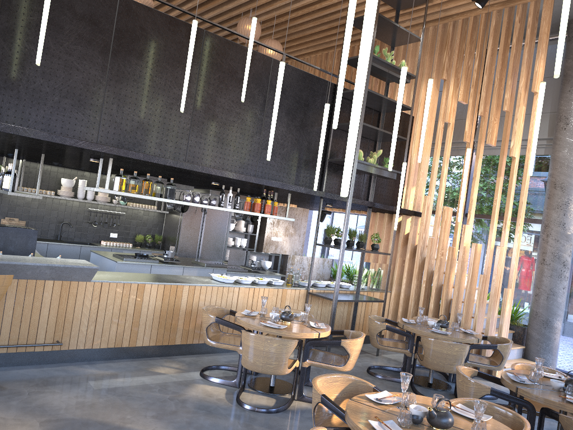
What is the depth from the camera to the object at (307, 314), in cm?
562.1
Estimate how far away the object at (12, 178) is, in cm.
659.4
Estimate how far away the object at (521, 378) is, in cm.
449.6
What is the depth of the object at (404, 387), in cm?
327.1
